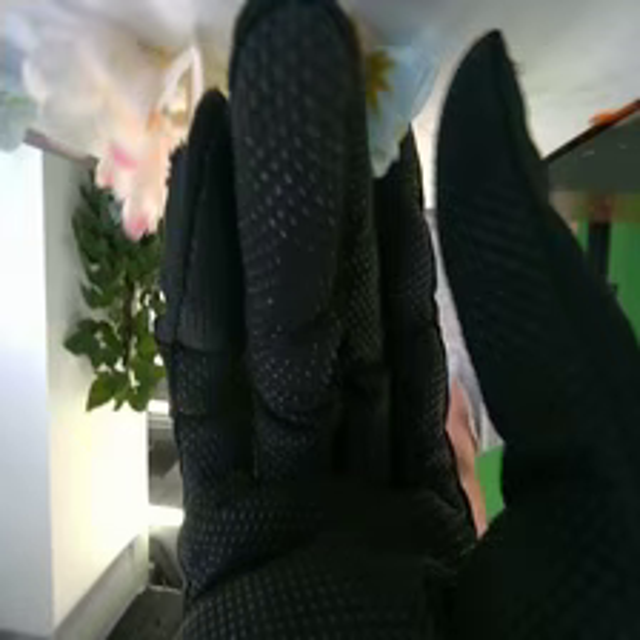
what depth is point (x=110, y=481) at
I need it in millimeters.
2318 mm
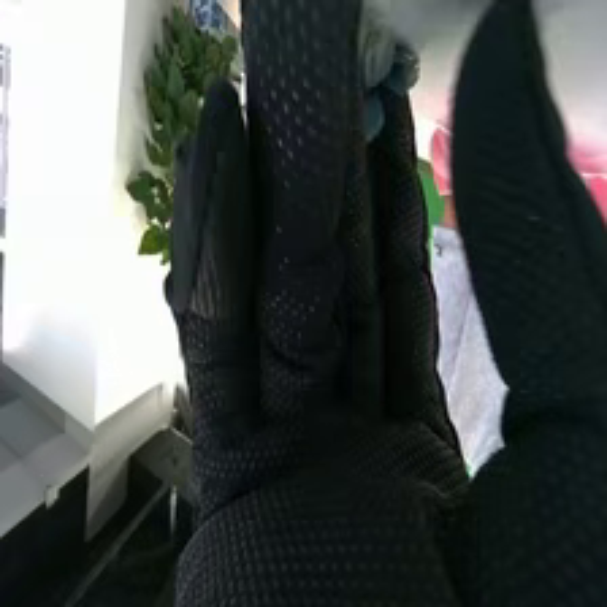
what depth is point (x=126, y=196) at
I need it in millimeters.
1928 mm
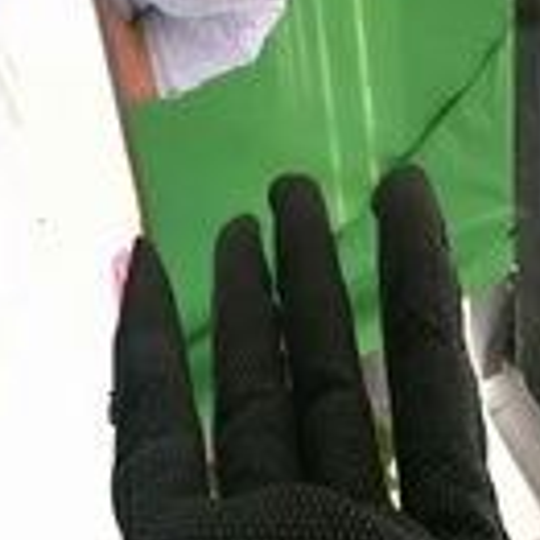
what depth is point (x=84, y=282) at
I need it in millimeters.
324 mm
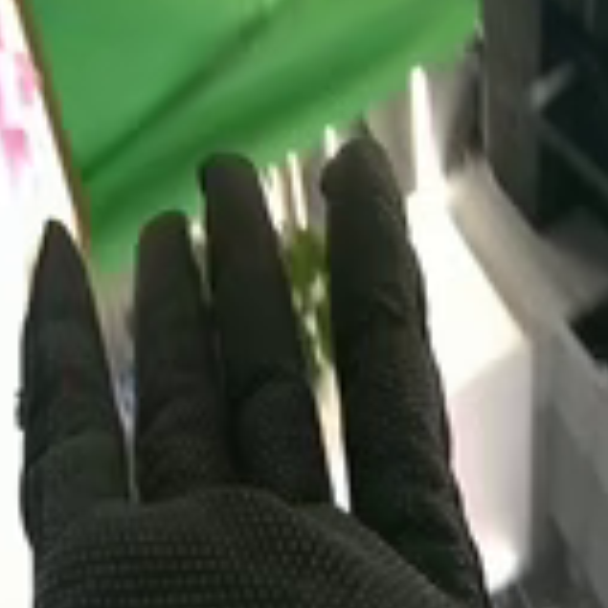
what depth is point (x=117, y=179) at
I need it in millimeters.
1521 mm
